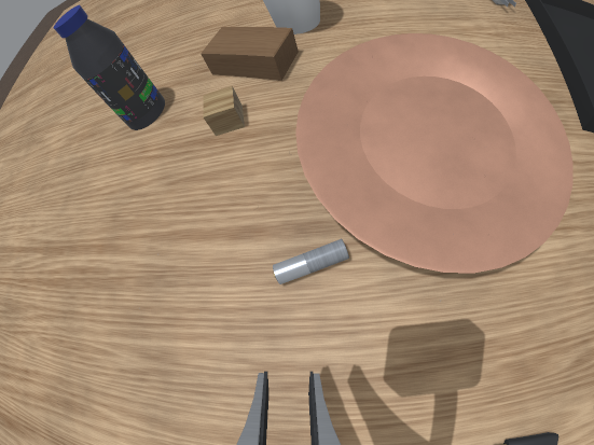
Looking at the cube at 223,111 and the battery at 311,262, what sits nearer the lens is the battery.
The distance between the camera and the plate at 436,152 comes out to 23cm.
The estimated depth of the bottle at 110,69 from the camera is 23cm.
Relative to the camera, the block at 251,52 is deeper than the spot at 547,130 by 6cm.
The vector from the block at 251,52 to the cube at 223,111 has a length of 7cm.
Comparing the spot at 163,164 and the spot at 348,197, the smaller distance from the camera belongs to the spot at 348,197.
The camera is separated from the spot at 365,256 by 22cm.
The camera depth at the spot at 53,397 is 22cm.
